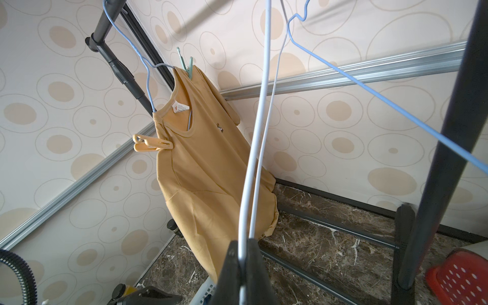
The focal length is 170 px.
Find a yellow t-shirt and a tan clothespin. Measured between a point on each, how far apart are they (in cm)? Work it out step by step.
Yellow t-shirt: pixel (207, 183), depth ≈ 33.4 cm
Tan clothespin: pixel (146, 143), depth ≈ 24.9 cm
Gap across the image ≈ 10.0 cm
Depth gap = 33.4 - 24.9 = 8.5 cm
Distance = √(gap across the image² + depth gap²) = √(10.0² + 8.5²) = 13.1 cm
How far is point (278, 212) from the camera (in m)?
0.663
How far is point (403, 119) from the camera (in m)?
0.358
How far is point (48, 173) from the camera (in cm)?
54.6
